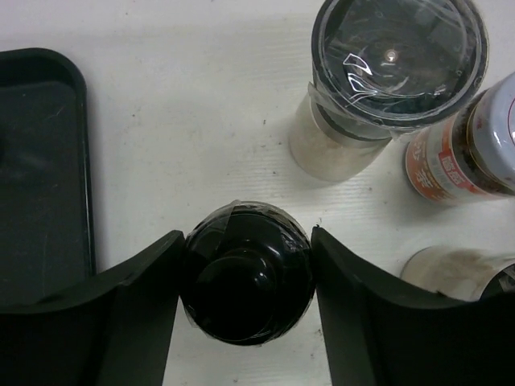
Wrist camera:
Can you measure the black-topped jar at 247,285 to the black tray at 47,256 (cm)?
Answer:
approximately 20.9 centimeters
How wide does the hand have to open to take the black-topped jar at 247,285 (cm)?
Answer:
approximately 4.9 centimeters
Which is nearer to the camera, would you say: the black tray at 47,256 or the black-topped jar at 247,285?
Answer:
the black-topped jar
